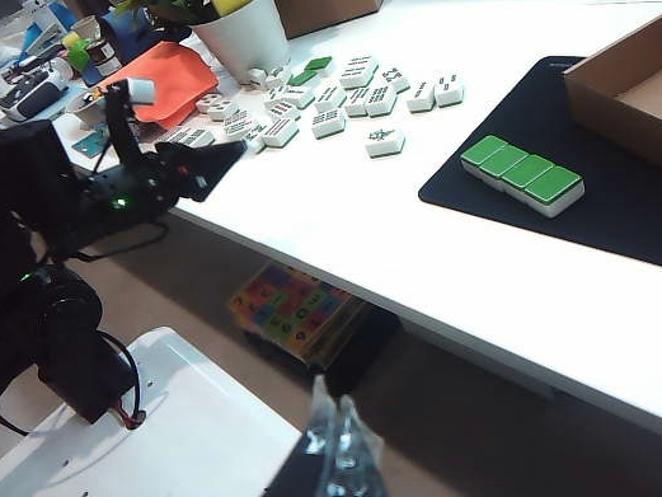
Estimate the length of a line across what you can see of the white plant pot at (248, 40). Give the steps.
Physical span ≈ 13.4 cm
Opposite edges: (217, 56), (281, 23)
Span in pixels = sqrt((281 - 217)^2 + (56 - 23)^2) = 72 px
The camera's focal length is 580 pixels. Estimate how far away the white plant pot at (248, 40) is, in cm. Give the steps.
Distance = focal length * physical span / span in pixels = 580 * 13.4 / 72 = 107.9 cm
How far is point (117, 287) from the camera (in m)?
2.093
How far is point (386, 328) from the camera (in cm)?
149.2
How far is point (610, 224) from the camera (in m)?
0.502
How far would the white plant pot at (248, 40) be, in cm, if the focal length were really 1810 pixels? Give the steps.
Distance = focal length * physical span / span in pixels = 1810 * 13.4 / 72 = 336.9 cm
